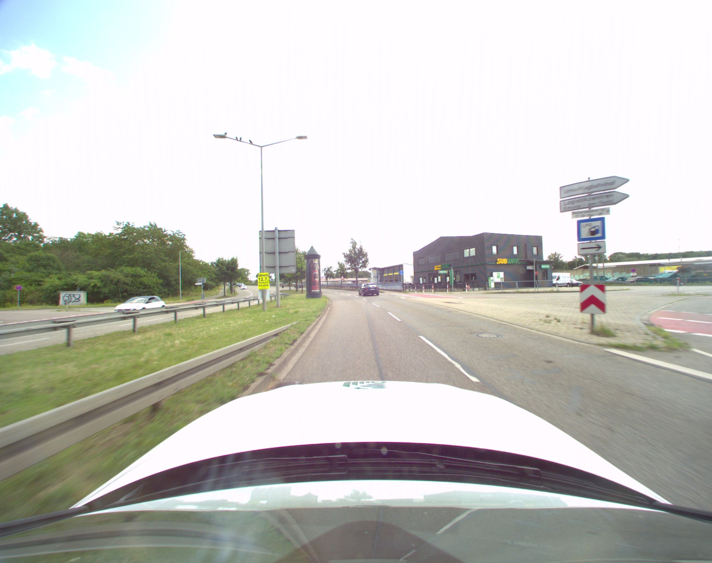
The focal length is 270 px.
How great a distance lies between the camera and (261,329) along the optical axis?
8840mm

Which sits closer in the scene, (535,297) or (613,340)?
(613,340)

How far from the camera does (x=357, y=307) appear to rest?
670 inches

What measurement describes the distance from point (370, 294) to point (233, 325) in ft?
60.4

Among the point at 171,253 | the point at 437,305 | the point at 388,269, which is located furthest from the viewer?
the point at 388,269

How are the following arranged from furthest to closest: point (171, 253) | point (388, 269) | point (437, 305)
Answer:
point (388, 269), point (171, 253), point (437, 305)

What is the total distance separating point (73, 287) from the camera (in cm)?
3869

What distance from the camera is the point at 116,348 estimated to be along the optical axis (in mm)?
6906

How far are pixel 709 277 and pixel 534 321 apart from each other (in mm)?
44773

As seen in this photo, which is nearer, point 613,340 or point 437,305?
point 613,340

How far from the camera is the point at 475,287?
33.1 meters

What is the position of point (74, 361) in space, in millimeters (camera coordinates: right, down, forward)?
(-6082, 1716, 5657)

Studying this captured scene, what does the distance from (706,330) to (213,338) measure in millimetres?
13287

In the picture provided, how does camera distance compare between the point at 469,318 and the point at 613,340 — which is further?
the point at 469,318

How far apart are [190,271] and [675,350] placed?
6228cm

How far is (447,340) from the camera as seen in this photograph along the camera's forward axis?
268 inches

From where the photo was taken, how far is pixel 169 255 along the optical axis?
2123 inches

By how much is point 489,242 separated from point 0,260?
74456mm

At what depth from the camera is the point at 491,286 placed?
33169 mm

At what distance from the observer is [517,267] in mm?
35600

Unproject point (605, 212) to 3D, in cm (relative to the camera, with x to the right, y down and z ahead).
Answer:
(622, -168, 678)

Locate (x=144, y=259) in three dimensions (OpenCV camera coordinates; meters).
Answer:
(-38.37, -3.59, 47.26)

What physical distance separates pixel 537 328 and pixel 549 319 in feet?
7.50
